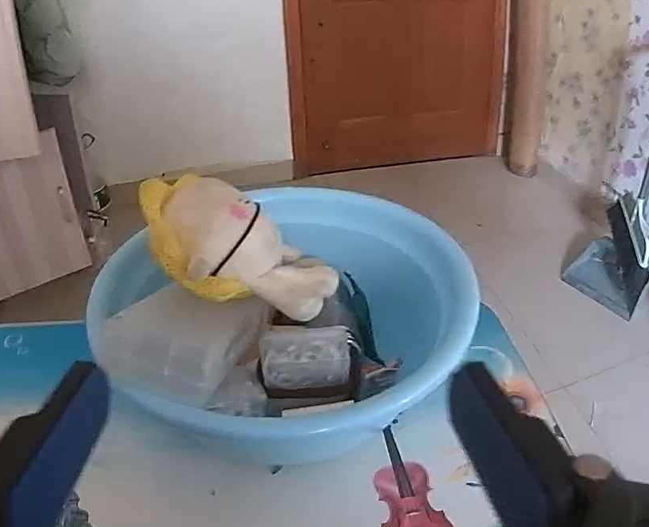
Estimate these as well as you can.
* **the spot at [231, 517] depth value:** 267mm
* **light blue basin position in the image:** [445, 284]
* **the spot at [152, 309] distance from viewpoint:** 248mm
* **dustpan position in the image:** [612, 256]
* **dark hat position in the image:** Not in this picture
